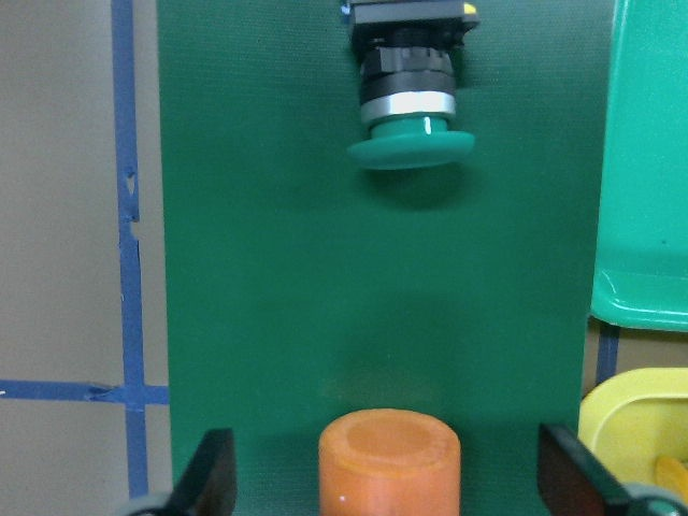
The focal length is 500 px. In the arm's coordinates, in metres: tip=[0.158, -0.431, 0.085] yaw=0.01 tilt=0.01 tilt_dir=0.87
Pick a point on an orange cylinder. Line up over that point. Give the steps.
Orange cylinder: pixel (390, 461)
Where the gripper would land: (384, 441)
Error right in the image ≈ 0.000 m
Error up in the image ≈ 0.002 m
Image right, in the arm's axes = (cos(yaw), sin(yaw)) = (cos(0.01), sin(0.01)) = (1.000, 0.010)
Image up, in the arm's axes = (-sin(yaw), cos(yaw)) = (-0.010, 1.000)
Move = error right × image right + error up × image up = 0.000 × (1.000, 0.010) + 0.002 × (-0.010, 1.000) = (0.000, 0.002) m
Target = tip + move = (0.158, -0.431) + (0.000, 0.002) = (0.158, -0.429) m
Distance to move = √(0.000² + 0.002²) = 0.002 m
Lined up to begin with (within 0.02 m)? 0.002 < 0.02, so yes
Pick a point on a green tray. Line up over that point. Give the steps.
Green tray: pixel (641, 269)
Where the gripper would land: (384, 441)
Error right in the image ≈ 0.131 m
Error up in the image ≈ 0.045 m
Image right, in the arm's axes = (cos(yaw), sin(yaw)) = (cos(0.01), sin(0.01)) = (1.000, 0.010)
Image up, in the arm's axes = (-sin(yaw), cos(yaw)) = (-0.010, 1.000)
Move = error right × image right + error up × image up = 0.131 × (1.000, 0.010) + 0.045 × (-0.010, 1.000) = (0.131, 0.046) m
Target = tip + move = (0.158, -0.431) + (0.131, 0.046) = (0.289, -0.385) m
Distance to move = √(0.131² + 0.046²) = 0.139 m
Lined up to begin with (within 0.02 m)? 0.139 ≥ 0.02, so no
